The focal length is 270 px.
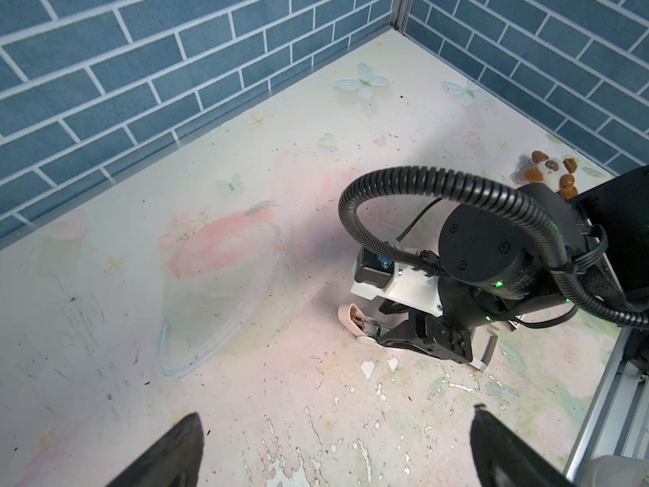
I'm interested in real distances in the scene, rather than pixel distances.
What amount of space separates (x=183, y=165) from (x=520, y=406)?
1.993 ft

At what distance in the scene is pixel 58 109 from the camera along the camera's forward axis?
382 millimetres

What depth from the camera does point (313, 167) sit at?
49.7 cm

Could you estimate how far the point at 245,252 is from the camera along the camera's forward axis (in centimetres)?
41.2

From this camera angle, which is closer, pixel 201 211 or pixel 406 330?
pixel 406 330

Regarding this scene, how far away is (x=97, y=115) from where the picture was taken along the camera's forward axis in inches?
16.43

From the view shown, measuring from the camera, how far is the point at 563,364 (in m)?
0.36

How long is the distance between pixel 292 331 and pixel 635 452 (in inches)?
18.53

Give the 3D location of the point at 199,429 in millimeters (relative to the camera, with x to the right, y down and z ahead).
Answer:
(-41, 57, 87)

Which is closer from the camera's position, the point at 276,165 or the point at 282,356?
the point at 282,356

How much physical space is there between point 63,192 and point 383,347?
530mm

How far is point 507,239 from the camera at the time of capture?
0.16 meters

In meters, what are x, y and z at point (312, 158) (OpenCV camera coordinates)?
(-0.021, -0.139, 0.506)

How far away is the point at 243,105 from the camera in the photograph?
570 millimetres

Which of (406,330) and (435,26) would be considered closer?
(406,330)

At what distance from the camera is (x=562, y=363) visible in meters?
0.37

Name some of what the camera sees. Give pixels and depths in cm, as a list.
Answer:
- brown plush toy [550, 171]: 49.0 cm

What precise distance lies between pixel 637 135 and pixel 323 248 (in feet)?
2.22
